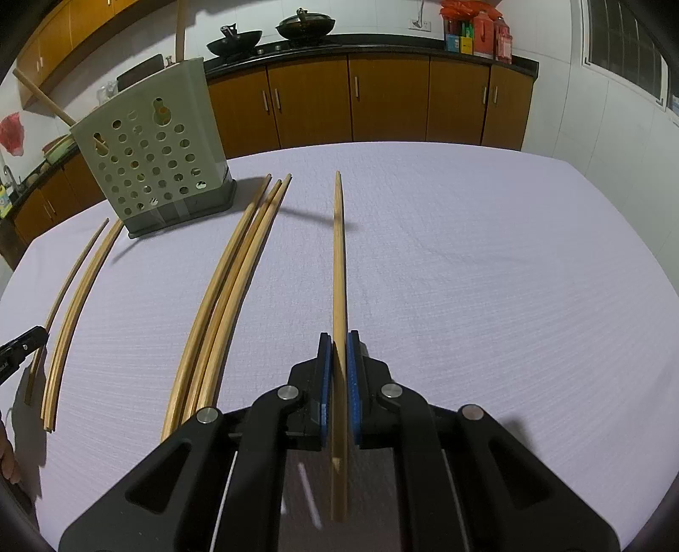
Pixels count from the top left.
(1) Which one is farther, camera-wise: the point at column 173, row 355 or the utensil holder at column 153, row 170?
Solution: the utensil holder at column 153, row 170
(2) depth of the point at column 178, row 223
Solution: roughly 8.9 in
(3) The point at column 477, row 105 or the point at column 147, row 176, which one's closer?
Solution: the point at column 147, row 176
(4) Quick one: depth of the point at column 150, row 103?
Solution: roughly 5.1 in
